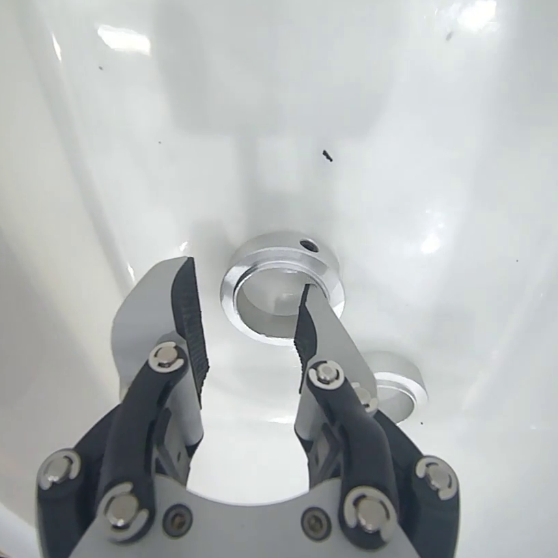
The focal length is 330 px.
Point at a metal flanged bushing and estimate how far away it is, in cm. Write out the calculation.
Position in the image: (270, 270)
Opposite edges: (227, 316), (334, 255)
Span in pixels = sqrt((334 - 227)**2 + (316 - 255)**2) = 123 px
True span ~ 4.9 cm
Depth = focal length * true span / span in pixels = 330 * 4.9 / 123 = 13.1 cm
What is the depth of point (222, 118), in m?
0.105
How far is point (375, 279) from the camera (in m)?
0.134
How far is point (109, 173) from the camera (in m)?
0.120
